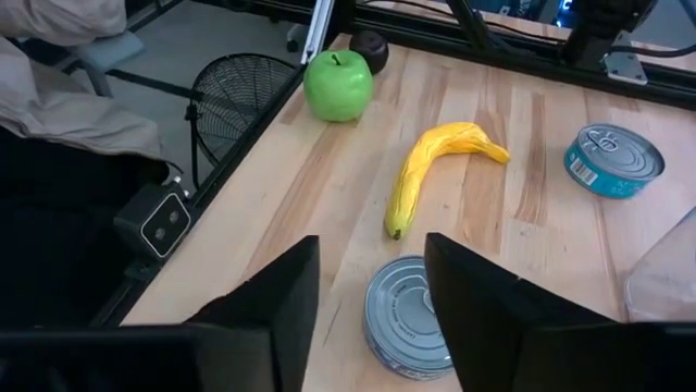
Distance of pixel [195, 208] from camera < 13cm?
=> no
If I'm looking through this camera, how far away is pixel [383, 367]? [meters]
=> ~0.257m
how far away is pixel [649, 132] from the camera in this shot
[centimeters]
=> ~44.7cm
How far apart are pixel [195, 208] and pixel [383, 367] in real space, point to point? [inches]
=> ~8.4in
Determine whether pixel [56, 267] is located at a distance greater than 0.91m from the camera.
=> no
